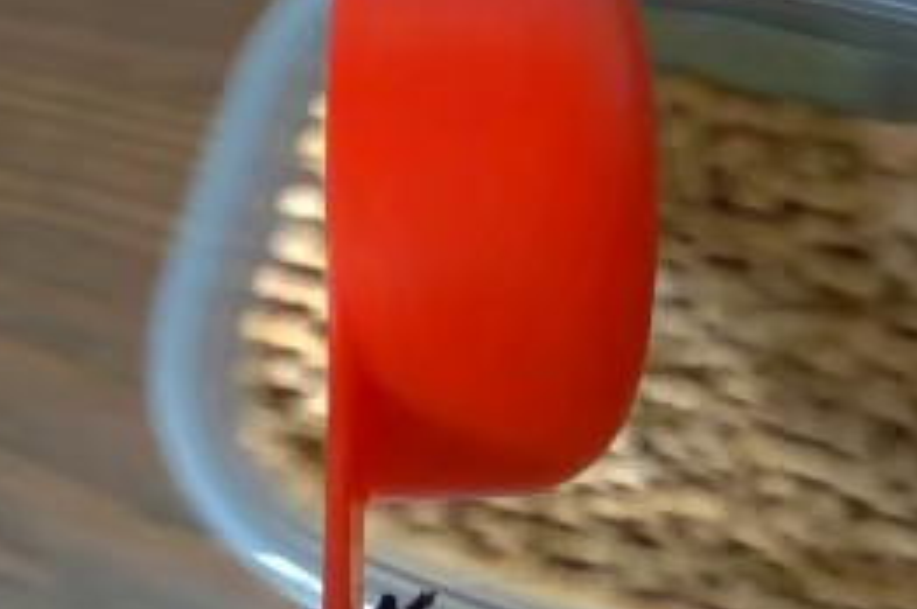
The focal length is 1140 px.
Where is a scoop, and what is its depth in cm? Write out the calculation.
Location: (488, 36)
Edge pixels: (329, 305), (647, 308)
Size in pixels = sqrt((647 - 329)^2 + (308 - 305)^2) = 318 px
Actual size: about 2.8 cm
Distance = focal length * actual size / size in pixels = 1140 * 2.8 / 318 = 10.0 cm
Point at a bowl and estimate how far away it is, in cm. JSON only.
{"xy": [869, 36], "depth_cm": 17.8}
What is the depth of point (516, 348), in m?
0.10
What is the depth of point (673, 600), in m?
0.19
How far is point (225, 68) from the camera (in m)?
0.27
